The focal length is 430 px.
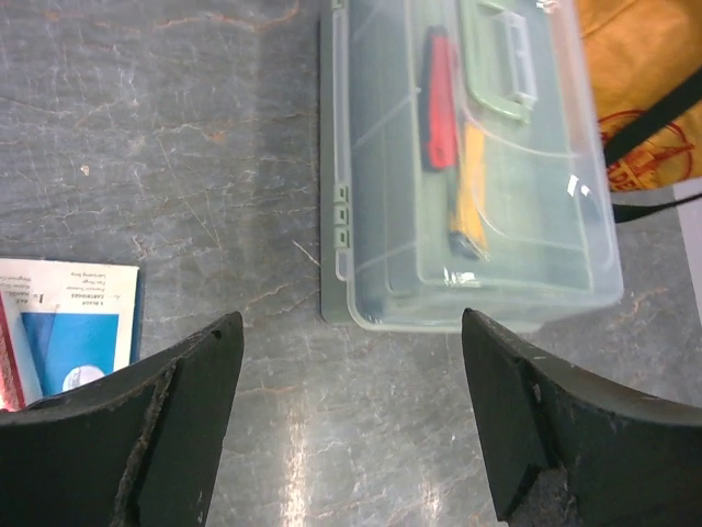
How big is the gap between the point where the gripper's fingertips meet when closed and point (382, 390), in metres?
0.336

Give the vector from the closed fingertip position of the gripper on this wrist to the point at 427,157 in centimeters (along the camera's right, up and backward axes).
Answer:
(4.9, 9.2, -14.1)

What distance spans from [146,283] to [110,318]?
0.053 metres

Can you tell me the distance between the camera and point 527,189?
335mm

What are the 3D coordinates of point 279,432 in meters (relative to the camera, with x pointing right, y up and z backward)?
(-0.075, -0.159, -0.407)

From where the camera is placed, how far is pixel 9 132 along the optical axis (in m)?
0.367

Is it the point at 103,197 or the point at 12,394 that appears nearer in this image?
the point at 12,394

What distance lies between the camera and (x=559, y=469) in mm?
78

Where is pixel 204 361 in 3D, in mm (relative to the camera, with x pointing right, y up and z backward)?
(-40, -25, -111)

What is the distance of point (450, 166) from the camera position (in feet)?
0.962

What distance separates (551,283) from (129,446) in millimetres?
320

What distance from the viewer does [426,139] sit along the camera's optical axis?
0.293 metres

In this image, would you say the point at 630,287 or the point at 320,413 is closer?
the point at 320,413

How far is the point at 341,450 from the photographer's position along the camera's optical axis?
42.9cm

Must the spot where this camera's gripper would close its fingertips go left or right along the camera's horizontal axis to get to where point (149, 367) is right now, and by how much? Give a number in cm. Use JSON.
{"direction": "left", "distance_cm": 4.5}

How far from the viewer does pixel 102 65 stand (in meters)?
0.413

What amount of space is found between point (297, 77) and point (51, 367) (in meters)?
0.387

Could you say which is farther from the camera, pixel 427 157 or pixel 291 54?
pixel 291 54

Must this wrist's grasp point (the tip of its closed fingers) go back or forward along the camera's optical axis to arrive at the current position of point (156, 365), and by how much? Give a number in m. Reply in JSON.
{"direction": "back", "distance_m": 0.053}

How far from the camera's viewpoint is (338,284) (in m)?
0.359

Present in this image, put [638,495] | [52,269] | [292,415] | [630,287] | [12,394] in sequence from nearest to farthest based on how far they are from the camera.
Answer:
[638,495]
[12,394]
[52,269]
[292,415]
[630,287]

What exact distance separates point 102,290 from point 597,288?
1.298ft

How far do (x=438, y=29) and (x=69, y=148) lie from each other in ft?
1.096

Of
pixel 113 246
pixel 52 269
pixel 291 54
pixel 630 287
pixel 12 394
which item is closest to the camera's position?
pixel 12 394

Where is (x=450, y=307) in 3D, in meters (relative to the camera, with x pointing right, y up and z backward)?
(0.068, -0.032, -0.317)

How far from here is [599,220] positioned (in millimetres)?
352

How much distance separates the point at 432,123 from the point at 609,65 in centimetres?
39.7
